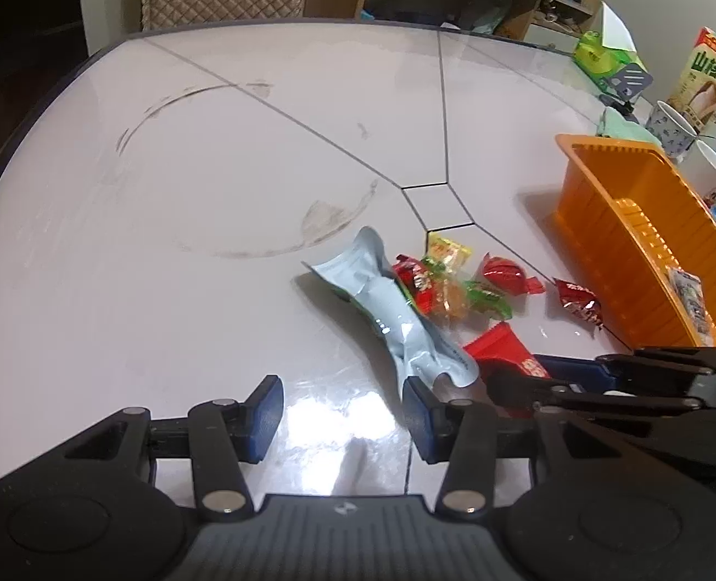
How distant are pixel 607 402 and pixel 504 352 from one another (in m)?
0.078

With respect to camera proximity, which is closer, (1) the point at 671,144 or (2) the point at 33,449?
(2) the point at 33,449

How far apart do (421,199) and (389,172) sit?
0.036 m

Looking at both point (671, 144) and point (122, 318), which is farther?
point (671, 144)

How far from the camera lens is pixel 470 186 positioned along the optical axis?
1.088ft

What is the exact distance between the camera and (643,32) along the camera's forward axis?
2.919 feet

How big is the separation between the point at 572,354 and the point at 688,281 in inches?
7.21

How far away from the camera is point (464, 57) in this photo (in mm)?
500

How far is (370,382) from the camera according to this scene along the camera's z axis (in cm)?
22.2

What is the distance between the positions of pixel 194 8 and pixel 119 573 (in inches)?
45.16

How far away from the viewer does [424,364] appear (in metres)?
0.207

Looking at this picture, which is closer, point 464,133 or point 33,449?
point 33,449

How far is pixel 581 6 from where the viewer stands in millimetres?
1017

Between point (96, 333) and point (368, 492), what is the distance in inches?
6.82

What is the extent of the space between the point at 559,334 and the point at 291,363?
0.186 m

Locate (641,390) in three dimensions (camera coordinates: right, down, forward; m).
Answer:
(0.148, 0.052, 0.172)

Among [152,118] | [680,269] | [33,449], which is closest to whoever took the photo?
[33,449]

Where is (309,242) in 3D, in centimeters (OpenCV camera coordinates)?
(-3.2, -3.1, 26.4)

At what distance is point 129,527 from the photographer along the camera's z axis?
0.049 meters

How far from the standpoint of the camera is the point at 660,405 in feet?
0.406

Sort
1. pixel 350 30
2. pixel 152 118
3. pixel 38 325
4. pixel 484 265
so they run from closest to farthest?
pixel 38 325, pixel 484 265, pixel 152 118, pixel 350 30

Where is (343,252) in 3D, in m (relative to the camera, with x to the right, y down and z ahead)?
(-0.008, -0.023, 0.247)

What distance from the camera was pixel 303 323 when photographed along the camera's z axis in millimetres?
232
